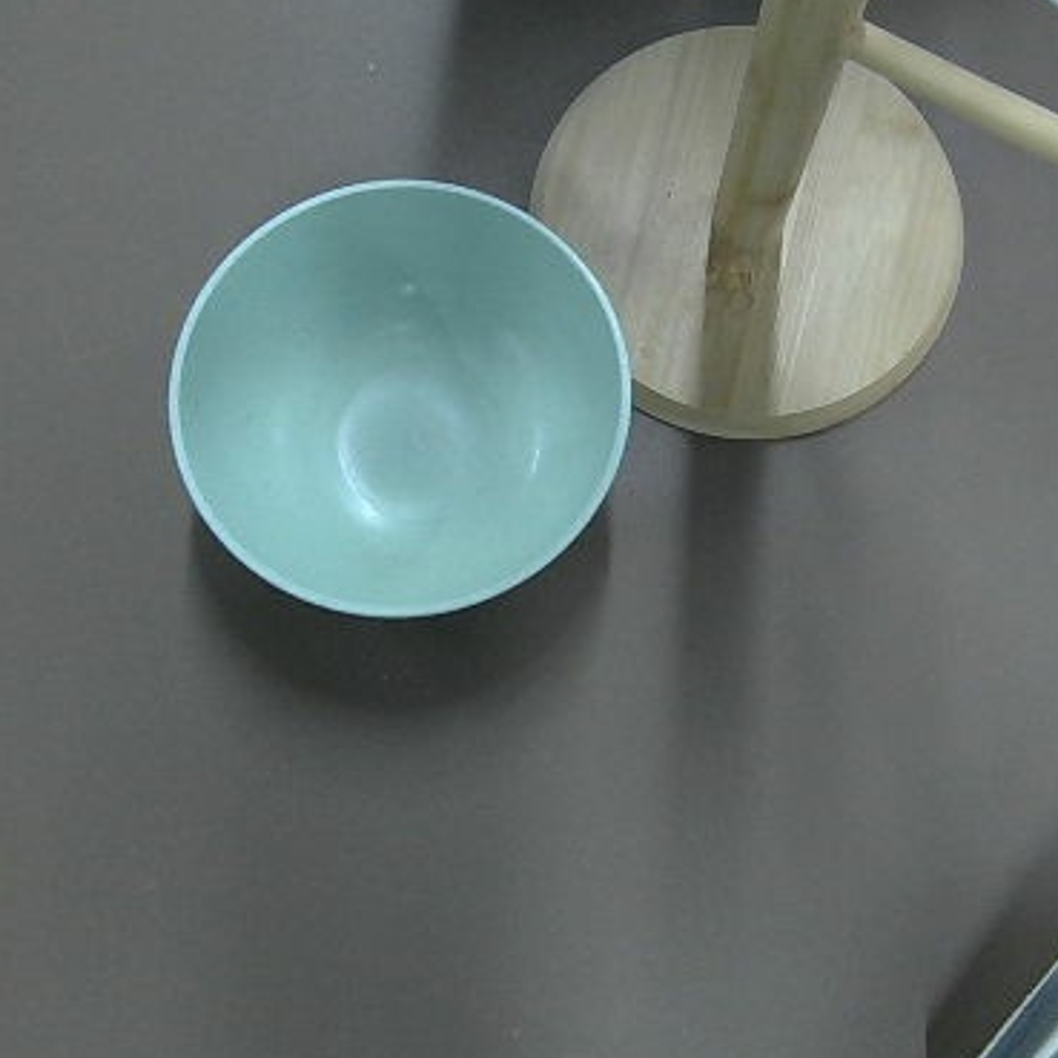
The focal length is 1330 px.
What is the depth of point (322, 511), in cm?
41.9
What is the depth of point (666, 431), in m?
0.448
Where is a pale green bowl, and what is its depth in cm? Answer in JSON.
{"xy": [399, 382], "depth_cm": 43.7}
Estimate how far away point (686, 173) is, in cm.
45.9
